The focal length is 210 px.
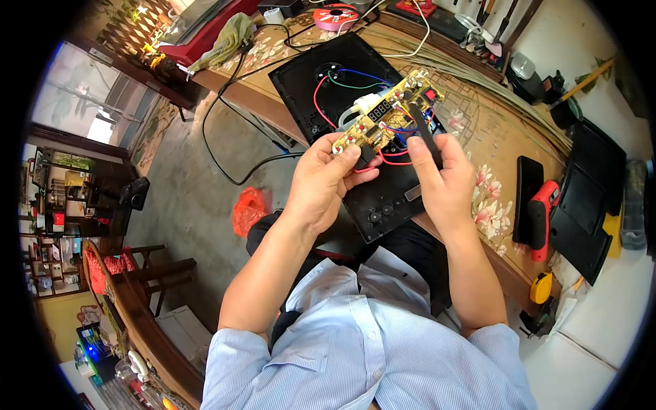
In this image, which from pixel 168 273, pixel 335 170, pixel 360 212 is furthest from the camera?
pixel 168 273

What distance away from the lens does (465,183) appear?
0.191m

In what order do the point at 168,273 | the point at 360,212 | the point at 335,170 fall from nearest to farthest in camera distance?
the point at 335,170 < the point at 360,212 < the point at 168,273

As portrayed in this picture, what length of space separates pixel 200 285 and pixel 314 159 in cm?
143.4

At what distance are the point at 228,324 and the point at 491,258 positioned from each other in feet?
1.454

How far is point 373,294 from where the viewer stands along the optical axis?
0.363 metres

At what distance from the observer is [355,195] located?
0.308m

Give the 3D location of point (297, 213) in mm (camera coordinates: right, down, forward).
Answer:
(-47, 5, 230)

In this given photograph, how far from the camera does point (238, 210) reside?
1.070 metres

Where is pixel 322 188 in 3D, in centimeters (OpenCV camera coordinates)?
(-1.9, -2.3, 22.6)

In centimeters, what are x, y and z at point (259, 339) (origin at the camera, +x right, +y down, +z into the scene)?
(-12.0, 19.3, 25.3)

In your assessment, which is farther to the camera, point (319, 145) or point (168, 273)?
point (168, 273)

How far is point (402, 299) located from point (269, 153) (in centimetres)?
105.4

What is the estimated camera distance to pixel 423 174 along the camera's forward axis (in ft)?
0.675

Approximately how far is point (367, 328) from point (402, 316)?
5.4cm

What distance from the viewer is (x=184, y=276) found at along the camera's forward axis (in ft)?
3.928

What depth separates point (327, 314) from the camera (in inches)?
11.73

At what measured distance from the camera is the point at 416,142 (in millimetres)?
199

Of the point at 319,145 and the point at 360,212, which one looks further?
the point at 360,212

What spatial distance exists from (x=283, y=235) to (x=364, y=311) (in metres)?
0.161

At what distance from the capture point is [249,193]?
1.069m

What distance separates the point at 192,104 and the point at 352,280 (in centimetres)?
169.8
